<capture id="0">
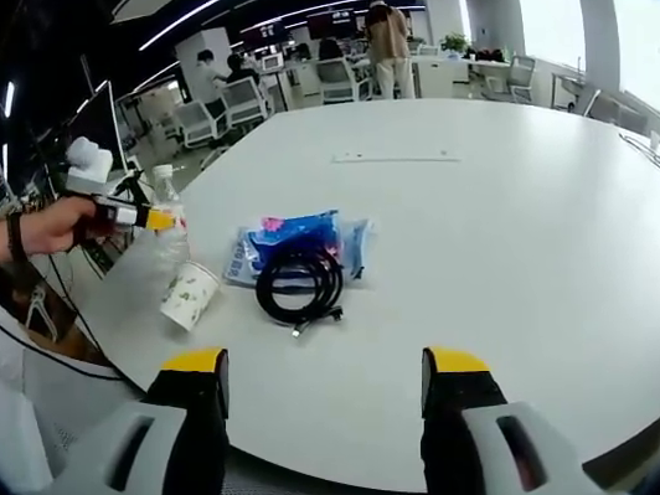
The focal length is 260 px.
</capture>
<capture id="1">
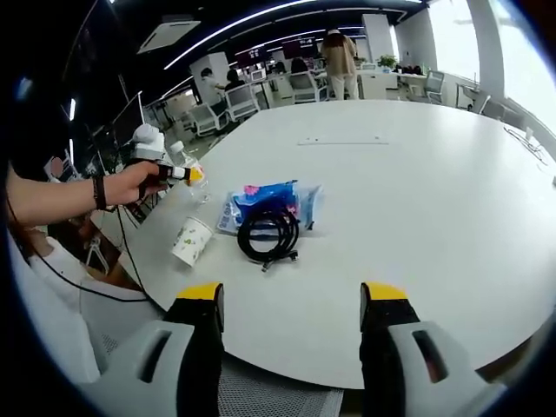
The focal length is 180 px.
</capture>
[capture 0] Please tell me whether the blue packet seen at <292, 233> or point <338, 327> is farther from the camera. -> Out of the blue packet seen at <292, 233> and point <338, 327>, the one further from the camera is the blue packet seen at <292, 233>.
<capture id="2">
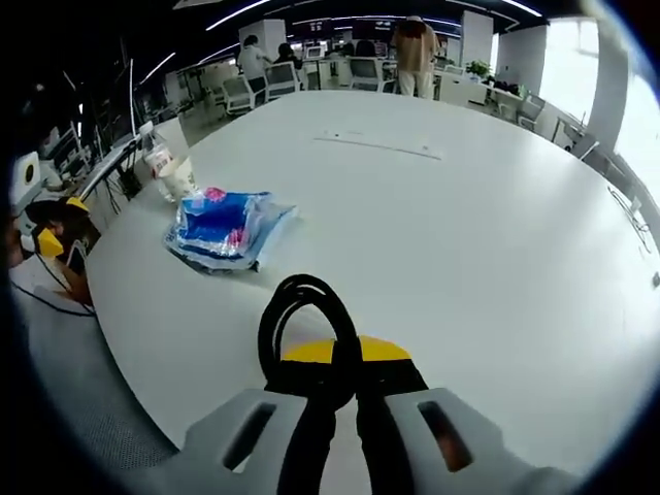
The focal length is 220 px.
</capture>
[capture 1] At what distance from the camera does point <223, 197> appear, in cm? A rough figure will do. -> Along the camera's viewing axis, point <223, 197> is 45 cm out.
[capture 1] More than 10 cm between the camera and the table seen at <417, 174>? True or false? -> true
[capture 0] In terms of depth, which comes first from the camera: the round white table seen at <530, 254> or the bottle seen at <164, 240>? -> From the camera's viewpoint, the closer of the round white table seen at <530, 254> and the bottle seen at <164, 240> is the round white table.
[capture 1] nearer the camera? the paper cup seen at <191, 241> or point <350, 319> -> In the depth comparison of the paper cup seen at <191, 241> and point <350, 319>, the closer one is point <350, 319>.
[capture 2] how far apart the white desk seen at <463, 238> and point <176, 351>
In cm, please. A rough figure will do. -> distance from the white desk seen at <463, 238> to point <176, 351> is roughly 36 cm
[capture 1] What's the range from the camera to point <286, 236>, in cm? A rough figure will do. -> The camera sees point <286, 236> at a depth of 29 cm.
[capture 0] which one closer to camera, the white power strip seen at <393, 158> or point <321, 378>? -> Between the white power strip seen at <393, 158> and point <321, 378>, the one more in the foreground is point <321, 378>.
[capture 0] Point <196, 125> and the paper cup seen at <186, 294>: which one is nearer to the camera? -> Comparing point <196, 125> with the paper cup seen at <186, 294>, the nearer to the camera is the paper cup seen at <186, 294>.
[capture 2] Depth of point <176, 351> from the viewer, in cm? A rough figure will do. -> The distance from the camera to point <176, 351> is 16 cm.
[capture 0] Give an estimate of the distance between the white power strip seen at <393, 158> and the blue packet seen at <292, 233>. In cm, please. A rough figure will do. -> Between the white power strip seen at <393, 158> and the blue packet seen at <292, 233>, the distance is 32 cm.
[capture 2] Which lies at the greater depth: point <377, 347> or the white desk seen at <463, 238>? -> Between point <377, 347> and the white desk seen at <463, 238>, the greater distance from the camera belongs to the white desk seen at <463, 238>.
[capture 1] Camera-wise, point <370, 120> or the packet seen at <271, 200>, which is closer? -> In the depth comparison of point <370, 120> and the packet seen at <271, 200>, the closer one is the packet seen at <271, 200>.
